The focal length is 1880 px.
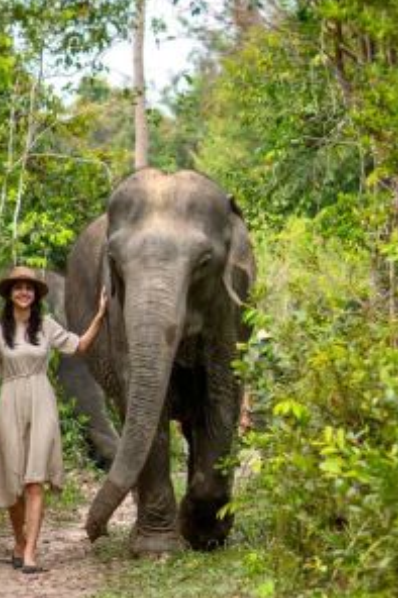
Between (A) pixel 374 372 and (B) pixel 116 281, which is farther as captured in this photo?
(B) pixel 116 281

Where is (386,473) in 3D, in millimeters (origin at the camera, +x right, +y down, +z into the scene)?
(893, 831, 8949)

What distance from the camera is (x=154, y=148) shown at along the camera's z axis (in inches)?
2349

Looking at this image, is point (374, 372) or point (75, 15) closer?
point (374, 372)

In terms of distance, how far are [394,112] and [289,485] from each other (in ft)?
7.51

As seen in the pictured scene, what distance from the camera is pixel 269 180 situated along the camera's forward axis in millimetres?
23962

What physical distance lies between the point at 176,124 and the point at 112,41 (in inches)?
1482

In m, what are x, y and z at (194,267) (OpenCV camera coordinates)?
(-0.03, -0.24, 14.44)

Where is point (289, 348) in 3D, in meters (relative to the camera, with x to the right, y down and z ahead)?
(0.58, 0.32, 12.08)

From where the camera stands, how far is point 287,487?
36.8ft

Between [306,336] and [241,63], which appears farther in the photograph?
[241,63]

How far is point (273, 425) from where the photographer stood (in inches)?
459

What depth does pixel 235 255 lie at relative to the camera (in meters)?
15.1

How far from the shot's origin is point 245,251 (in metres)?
15.3

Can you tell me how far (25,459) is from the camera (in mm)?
14433

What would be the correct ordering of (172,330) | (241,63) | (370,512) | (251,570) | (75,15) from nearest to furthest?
1. (370,512)
2. (251,570)
3. (172,330)
4. (75,15)
5. (241,63)

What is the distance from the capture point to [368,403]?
10462 millimetres

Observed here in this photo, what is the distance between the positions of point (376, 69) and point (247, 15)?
9389 mm

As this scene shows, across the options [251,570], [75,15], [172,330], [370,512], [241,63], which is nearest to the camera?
[370,512]

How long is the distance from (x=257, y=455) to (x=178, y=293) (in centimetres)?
201

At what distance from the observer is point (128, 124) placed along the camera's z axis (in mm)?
61505

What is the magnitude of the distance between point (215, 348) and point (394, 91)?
445 cm

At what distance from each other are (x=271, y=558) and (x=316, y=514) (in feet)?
2.29
